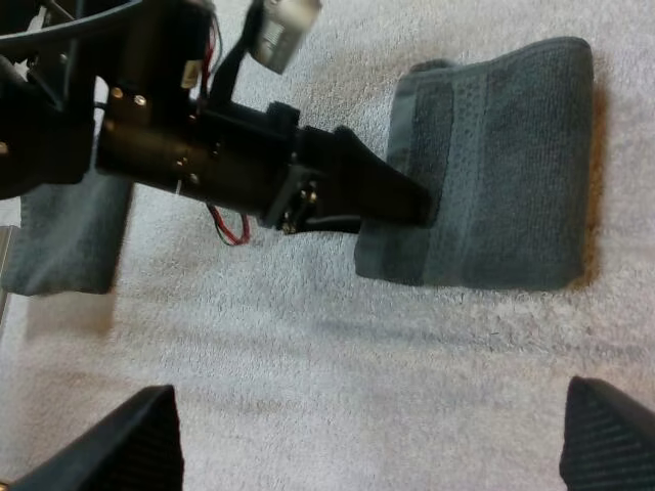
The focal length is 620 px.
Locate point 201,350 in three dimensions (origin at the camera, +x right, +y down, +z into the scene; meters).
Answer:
(-0.104, 0.075, 0.487)

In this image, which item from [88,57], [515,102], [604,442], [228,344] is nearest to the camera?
[604,442]

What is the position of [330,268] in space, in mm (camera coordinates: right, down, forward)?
(-3, 10, 437)

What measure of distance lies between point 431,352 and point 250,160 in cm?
16.0

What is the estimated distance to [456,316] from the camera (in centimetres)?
37.5

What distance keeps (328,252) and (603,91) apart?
200 mm

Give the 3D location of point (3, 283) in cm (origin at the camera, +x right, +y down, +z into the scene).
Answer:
(-33.1, 2.9, 62.9)

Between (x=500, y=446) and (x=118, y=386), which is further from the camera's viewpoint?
(x=118, y=386)

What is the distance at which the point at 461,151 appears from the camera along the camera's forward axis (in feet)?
1.287

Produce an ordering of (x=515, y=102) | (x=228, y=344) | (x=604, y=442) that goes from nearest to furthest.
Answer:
(x=604, y=442)
(x=515, y=102)
(x=228, y=344)

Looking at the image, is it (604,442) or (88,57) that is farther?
(88,57)

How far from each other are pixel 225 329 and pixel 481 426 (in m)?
0.212

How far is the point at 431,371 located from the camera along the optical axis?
14.79 inches

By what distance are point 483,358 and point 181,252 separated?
0.281m

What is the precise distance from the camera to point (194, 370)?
1.593 feet

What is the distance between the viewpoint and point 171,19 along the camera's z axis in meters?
0.291

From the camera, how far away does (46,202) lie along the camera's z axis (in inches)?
23.30

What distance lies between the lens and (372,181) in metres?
0.347

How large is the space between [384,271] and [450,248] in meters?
0.046

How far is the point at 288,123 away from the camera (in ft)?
1.065

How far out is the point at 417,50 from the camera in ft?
1.448

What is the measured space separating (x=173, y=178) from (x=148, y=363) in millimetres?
246

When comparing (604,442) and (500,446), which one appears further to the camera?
(500,446)
